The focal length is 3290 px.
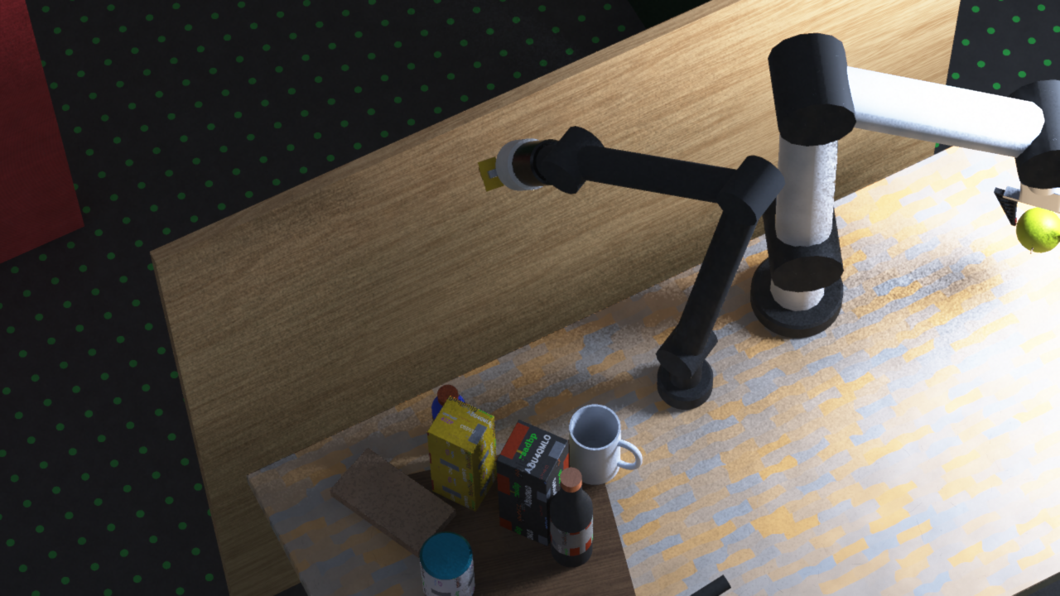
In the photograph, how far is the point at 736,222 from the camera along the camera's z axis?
4305 millimetres

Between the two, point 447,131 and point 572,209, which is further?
point 572,209

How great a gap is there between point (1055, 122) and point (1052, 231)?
29.8 centimetres

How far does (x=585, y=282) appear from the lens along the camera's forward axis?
5302 mm

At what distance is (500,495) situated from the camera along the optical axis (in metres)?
4.645

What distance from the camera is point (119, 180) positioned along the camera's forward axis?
610.2 cm

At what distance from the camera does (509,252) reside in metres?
5.095

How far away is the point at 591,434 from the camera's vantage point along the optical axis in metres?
4.780

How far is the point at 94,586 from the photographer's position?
5.699 meters

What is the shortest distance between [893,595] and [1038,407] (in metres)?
0.375

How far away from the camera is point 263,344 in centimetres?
495.5

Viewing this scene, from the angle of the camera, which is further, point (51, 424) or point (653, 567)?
point (51, 424)

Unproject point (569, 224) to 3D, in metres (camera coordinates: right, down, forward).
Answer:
(0.061, -0.114, 5.118)

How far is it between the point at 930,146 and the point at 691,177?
130.9 centimetres

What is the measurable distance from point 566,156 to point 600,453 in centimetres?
50.2

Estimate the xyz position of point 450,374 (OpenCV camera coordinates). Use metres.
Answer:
(-0.128, 0.124, 5.335)

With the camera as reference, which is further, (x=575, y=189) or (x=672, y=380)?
(x=672, y=380)
